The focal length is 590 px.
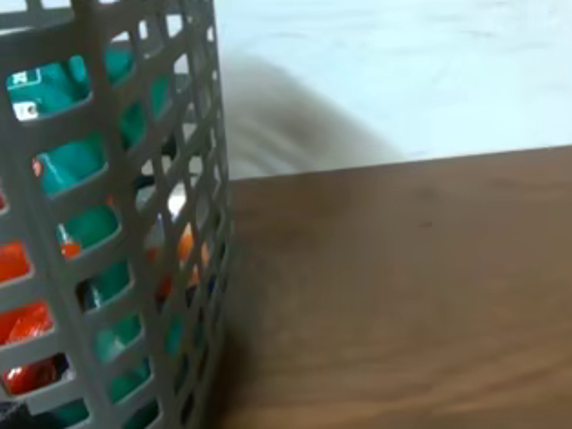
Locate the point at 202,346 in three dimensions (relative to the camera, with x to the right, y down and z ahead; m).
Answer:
(-0.041, 0.068, 0.308)

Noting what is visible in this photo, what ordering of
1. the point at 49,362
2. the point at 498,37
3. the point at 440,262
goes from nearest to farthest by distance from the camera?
the point at 49,362
the point at 440,262
the point at 498,37

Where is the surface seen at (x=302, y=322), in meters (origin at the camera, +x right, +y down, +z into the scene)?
(0.012, 0.074, 0.404)

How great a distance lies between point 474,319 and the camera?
0.377 m

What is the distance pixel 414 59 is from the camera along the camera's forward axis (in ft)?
1.883

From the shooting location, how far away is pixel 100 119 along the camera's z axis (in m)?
0.188

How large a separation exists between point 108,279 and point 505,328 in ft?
0.840

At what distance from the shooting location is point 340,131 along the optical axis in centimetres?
61.4

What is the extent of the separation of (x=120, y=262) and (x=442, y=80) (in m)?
0.451

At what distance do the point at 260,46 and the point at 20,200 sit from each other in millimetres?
438

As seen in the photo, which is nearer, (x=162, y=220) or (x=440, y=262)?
(x=162, y=220)

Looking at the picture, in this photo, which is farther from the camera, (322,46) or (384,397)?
(322,46)

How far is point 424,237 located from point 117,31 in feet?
1.106

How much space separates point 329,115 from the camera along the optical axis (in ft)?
1.989

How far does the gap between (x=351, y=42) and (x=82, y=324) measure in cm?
43.9

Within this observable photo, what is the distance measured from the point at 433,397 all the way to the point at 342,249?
17.8 centimetres

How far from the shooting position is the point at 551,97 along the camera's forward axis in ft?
1.907

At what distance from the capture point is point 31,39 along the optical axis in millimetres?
163

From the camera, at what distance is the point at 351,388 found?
1.116ft

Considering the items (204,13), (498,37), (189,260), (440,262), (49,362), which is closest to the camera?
(49,362)

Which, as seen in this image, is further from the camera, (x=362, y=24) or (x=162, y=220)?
(x=362, y=24)

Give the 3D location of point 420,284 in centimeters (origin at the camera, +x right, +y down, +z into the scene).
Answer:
(9.9, 5.1, 42.1)

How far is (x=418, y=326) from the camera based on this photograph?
0.379 m
